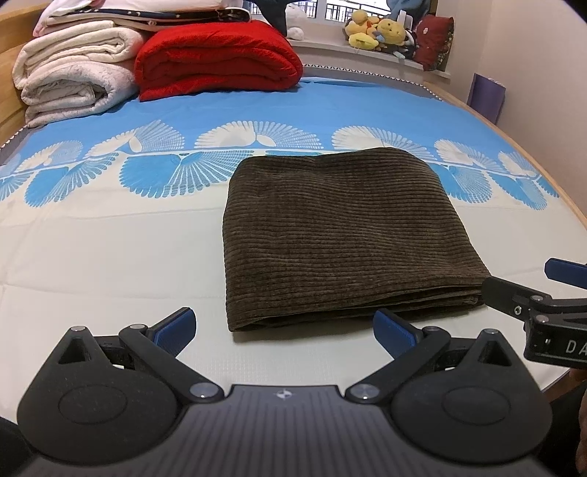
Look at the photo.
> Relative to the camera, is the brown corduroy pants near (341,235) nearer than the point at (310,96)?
Yep
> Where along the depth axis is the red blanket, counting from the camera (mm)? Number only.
691
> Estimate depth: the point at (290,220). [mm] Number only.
303
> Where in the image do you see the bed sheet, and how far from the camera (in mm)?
(110,239), 335 millimeters
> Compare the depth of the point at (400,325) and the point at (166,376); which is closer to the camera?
point at (166,376)
